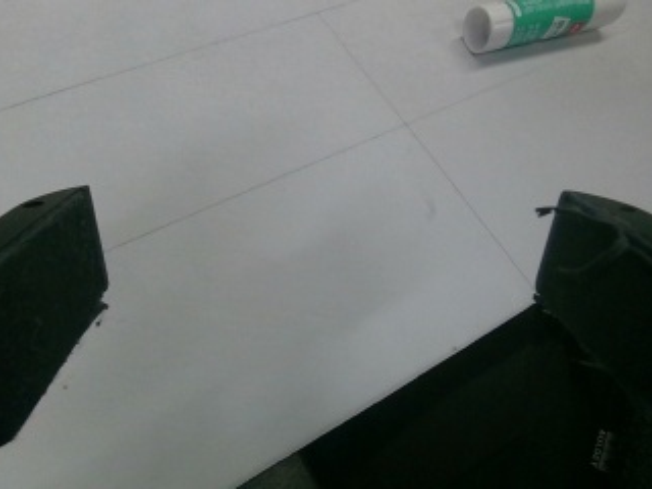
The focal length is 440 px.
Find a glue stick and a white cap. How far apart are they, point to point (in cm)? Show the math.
Glue stick: at (514, 23), depth: about 24.4 cm
White cap: at (487, 25), depth: about 24.4 cm
Difference across the image: about 1.4 cm
Depth difference = 24.4 - 24.4 = 0.0 cm
Straight-line distance = sqrt(difference across the image^2 + depth difference^2) = sqrt(1.4^2 + 0.0^2) = 1.4 cm
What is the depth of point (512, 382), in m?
0.190
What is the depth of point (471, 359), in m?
0.190
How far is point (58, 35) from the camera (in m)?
0.236
